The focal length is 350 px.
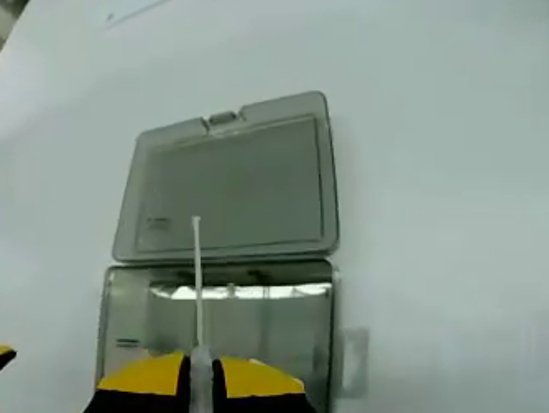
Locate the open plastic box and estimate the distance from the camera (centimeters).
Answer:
[226, 318], 23.9 centimeters

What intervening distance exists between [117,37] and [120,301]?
386 millimetres

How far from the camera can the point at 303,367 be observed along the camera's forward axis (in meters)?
0.211

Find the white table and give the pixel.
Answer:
(497, 163)

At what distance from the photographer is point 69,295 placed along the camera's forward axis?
29.5cm

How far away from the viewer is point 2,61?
62.0cm

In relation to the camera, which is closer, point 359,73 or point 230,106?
point 359,73

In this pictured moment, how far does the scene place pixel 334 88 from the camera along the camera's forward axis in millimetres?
276

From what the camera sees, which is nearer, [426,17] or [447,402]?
[447,402]

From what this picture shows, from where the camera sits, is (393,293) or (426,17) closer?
(393,293)

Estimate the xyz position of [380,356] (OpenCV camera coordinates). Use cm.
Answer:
(7.1, 9.3, 20.1)

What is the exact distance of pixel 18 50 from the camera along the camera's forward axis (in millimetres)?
592

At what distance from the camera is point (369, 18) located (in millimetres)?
288

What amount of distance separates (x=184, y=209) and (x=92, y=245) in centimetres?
12.8

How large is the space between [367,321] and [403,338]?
0.088 ft

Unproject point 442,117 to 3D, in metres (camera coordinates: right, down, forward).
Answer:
(0.130, -0.065, 0.236)

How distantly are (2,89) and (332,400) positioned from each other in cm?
80.0

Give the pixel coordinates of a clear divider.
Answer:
(198, 277)

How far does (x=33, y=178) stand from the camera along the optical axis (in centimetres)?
38.0

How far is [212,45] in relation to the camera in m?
0.343
